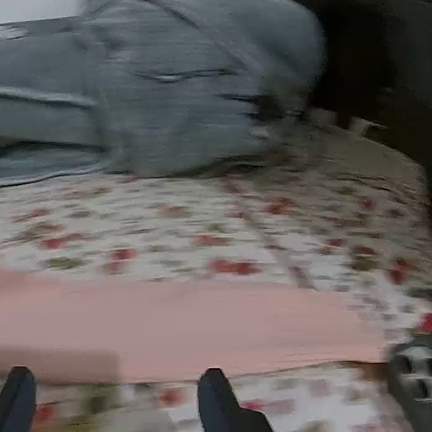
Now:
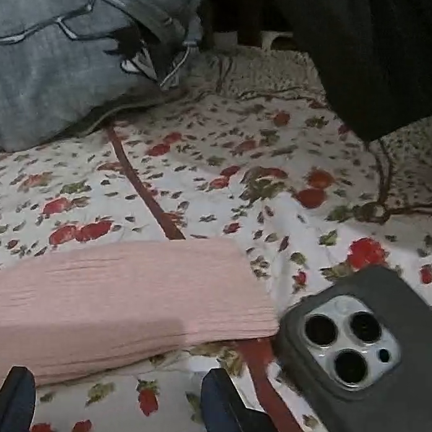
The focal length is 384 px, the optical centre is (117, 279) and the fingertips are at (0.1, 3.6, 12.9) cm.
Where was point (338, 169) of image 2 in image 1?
[414, 258]
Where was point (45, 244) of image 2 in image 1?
[204, 270]
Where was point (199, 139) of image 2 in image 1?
[305, 208]
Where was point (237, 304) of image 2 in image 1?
[360, 341]
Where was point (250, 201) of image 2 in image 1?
[357, 271]
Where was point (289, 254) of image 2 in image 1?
[386, 314]
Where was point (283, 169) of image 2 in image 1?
[376, 250]
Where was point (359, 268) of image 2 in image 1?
[428, 332]
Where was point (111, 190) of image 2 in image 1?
[247, 237]
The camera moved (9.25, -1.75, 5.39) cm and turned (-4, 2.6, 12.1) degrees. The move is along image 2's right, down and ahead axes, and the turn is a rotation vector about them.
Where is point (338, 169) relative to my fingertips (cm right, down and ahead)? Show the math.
Match in image 1: (414, 258)
Lens distortion: too large to triangulate
Depth by eye ≈ 22.4 cm
Right of the camera ≈ 15.2 cm
Down from the camera ≈ -7.5 cm
From the fingertips = (right, down, depth) − fingertips = (15.2, -7.5, 22.4) − (0.1, 3.6, 12.9) = (15.1, -11.1, 9.5) cm
Between the fingers? no
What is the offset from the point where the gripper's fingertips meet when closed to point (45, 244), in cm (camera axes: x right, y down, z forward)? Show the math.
Match in image 1: (204, 270)
Lens distortion: small
With the camera's turn undone = (204, 270) rotated by (4, -2.6, -12.1) degrees = (180, 227)
Parallax in x = 180 − 45 = 135 px
Pixels from centre = 180 − 117 = 63 px
Depth = (focal length × move right − pixels from centre × move ahead) / parallax = (384 × 9.25 − 63 × 5.39) / 135 = (3552 − 339.57) / 135 = 3212.43 / 135 = 23.8 cm
Right of the camera = (x − centre x) × depth / focal length = (45 − 117) × 23.8 / 384 = -4.5 cm
Down from the camera = (y − centre y) × depth / focal length = (244 − 279) × 23.8 / 384 = -2.2 cm
From the fingertips = (right, down, depth) − fingertips = (-4.5, -2.2, 23.8) − (0.1, 3.6, 12.9) = (-4.6, -5.8, 10.9) cm
Between the fingers? no
